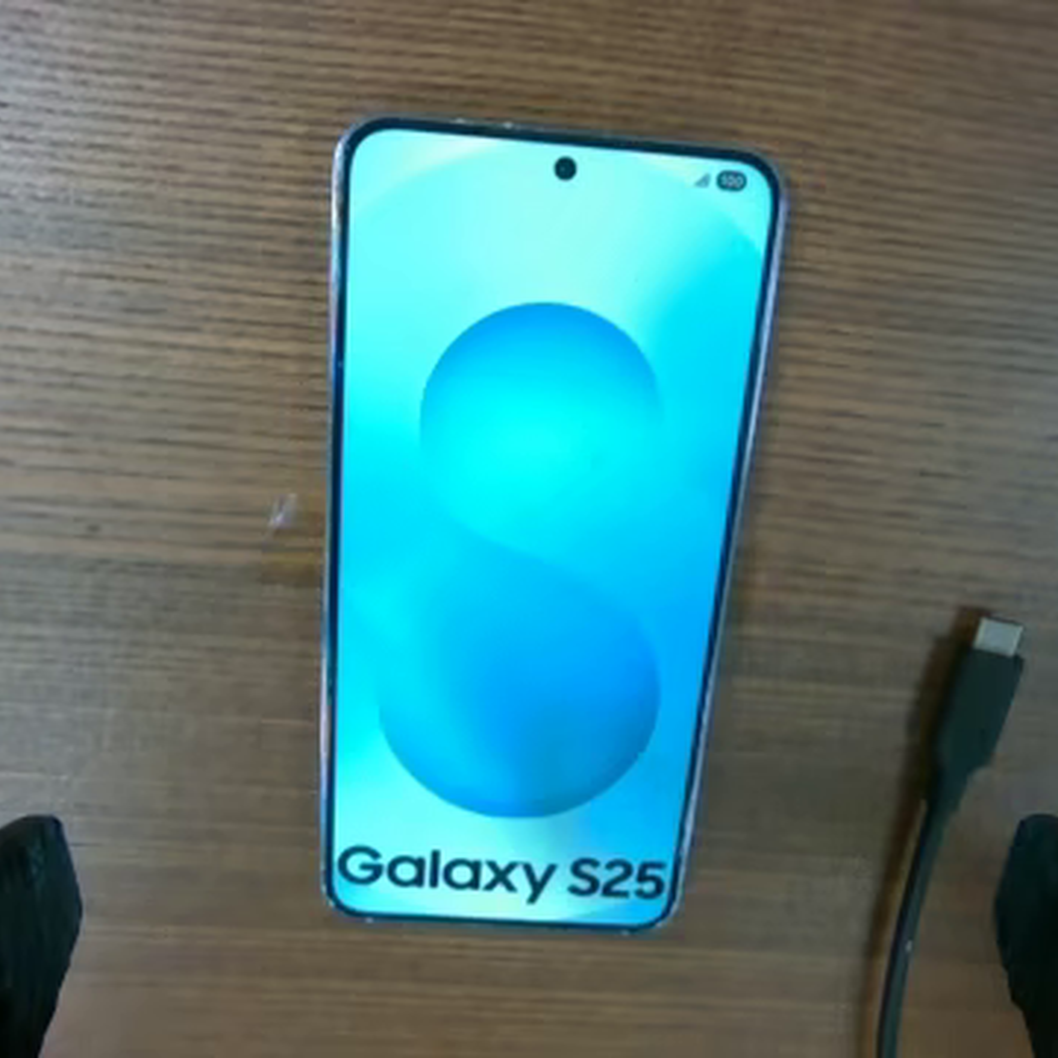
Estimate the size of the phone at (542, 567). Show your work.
Physical size ≈ 14.3 cm
Edge pixels: (526, 921), (562, 134)
Apparent size = √((562 - 526)² + (921 - 134)²) = 788 px
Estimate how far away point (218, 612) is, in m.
0.173
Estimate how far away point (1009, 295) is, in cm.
16.7
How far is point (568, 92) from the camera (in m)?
0.152
